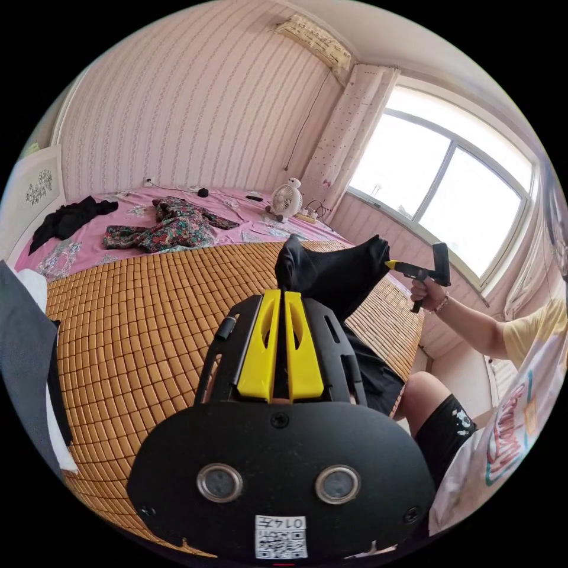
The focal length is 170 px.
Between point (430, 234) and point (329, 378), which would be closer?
point (329, 378)

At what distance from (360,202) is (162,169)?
1989mm

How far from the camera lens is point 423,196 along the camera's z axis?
4.017 ft

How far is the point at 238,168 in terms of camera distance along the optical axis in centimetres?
137.3

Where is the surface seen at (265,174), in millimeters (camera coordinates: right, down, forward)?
(-232, -1280, 1584)

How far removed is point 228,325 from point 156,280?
1.608 feet

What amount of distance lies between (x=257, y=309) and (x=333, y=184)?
1.983 m

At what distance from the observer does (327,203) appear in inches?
66.84

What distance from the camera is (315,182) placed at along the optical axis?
1.761 m

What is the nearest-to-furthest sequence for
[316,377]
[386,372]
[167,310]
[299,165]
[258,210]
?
[316,377], [167,310], [386,372], [258,210], [299,165]

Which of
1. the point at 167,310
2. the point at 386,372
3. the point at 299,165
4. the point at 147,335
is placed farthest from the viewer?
the point at 299,165

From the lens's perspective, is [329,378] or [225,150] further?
[225,150]

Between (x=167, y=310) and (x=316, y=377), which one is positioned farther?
(x=167, y=310)

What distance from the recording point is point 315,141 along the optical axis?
1547 millimetres

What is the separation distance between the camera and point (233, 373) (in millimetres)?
64

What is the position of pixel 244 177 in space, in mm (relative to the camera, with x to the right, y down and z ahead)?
(-441, -1173, 1477)

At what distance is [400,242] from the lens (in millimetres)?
1433

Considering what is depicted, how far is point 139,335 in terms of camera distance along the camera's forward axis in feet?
0.917

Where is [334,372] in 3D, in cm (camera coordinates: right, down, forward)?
(2.1, 3.7, 6.7)

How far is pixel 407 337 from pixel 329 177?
1.812 meters

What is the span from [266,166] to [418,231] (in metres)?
1.769

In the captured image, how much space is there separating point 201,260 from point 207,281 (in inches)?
4.62

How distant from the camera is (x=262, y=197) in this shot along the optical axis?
145.1 centimetres
